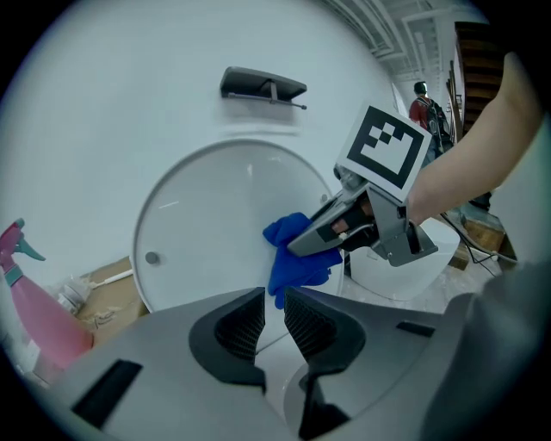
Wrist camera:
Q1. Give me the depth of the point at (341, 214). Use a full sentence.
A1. The point at (341, 214) appears at a camera distance of 11.4 cm.

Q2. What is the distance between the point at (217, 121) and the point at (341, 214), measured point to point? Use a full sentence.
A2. The actual distance between the point at (217, 121) and the point at (341, 214) is close to 44.2 cm.

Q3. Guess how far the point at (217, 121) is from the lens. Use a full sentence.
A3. From the viewpoint of this photo, the point at (217, 121) is 32.5 cm away.

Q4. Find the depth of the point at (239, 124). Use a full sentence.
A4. The camera is separated from the point at (239, 124) by 36.2 cm.

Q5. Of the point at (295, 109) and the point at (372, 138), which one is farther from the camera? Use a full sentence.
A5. In terms of distance to the camera, between the point at (372, 138) and the point at (295, 109) the larger belongs to the point at (295, 109).

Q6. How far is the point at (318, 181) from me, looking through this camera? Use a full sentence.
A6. The camera sees the point at (318, 181) at a depth of 22.9 cm.

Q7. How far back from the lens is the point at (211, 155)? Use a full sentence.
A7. The camera's distance to the point at (211, 155) comes out to 14.2 cm.

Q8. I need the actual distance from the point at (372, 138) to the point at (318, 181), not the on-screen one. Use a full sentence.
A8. Measured in 3D, the distance from the point at (372, 138) to the point at (318, 181) is 15.4 cm.

